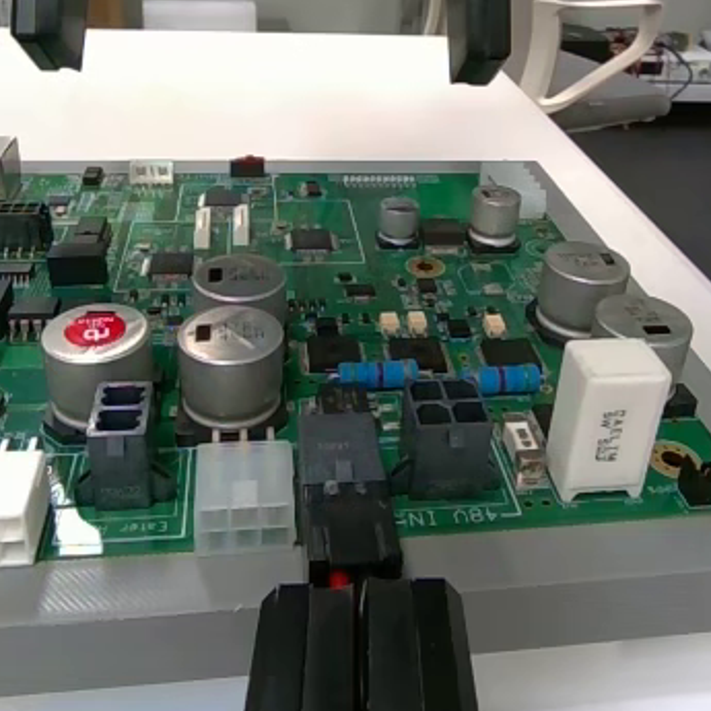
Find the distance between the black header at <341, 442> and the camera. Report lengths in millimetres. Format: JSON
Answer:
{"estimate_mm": 122}
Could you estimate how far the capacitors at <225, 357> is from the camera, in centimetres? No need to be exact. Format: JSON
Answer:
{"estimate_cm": 13}
